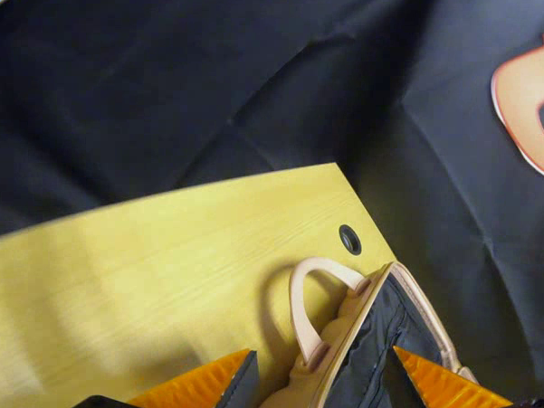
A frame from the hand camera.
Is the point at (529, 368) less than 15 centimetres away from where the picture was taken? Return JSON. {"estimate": false}
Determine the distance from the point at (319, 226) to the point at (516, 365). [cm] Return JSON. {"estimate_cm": 63.4}
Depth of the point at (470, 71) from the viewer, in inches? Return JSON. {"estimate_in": 13.6}
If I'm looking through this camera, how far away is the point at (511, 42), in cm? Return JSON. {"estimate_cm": 28.4}
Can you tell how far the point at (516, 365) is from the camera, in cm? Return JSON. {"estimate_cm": 38.0}
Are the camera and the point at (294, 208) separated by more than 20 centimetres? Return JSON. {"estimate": true}
